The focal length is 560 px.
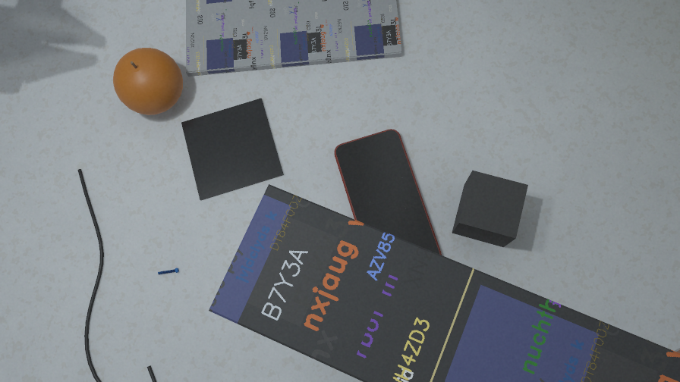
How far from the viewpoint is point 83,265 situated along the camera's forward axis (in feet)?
1.861

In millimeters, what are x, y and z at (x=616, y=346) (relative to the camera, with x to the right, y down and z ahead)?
(107, 60, 216)

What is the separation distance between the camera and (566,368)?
0.215 meters

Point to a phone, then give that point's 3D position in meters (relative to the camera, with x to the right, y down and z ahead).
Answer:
(385, 188), at (0.045, -0.003, 0.559)

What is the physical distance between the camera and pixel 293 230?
236 millimetres

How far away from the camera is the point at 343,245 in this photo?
0.764 ft

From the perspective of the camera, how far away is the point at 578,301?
528mm

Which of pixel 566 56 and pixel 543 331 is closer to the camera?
pixel 543 331

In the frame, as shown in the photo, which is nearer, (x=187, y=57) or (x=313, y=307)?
(x=313, y=307)

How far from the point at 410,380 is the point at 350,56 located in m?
0.437

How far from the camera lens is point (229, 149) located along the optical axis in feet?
1.921

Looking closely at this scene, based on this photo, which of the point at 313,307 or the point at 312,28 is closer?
the point at 313,307

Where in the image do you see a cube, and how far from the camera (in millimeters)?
(490, 209), 504 millimeters

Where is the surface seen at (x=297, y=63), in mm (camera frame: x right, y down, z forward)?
(-46, -137, 601)

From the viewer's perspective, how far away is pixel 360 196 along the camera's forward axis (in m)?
0.558

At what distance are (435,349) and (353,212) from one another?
1.112ft

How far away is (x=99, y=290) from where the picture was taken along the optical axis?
0.560 m

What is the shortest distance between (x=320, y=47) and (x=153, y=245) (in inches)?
10.68

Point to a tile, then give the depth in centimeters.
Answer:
(231, 149), 58.5 centimeters

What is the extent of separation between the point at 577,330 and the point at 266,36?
1.581ft
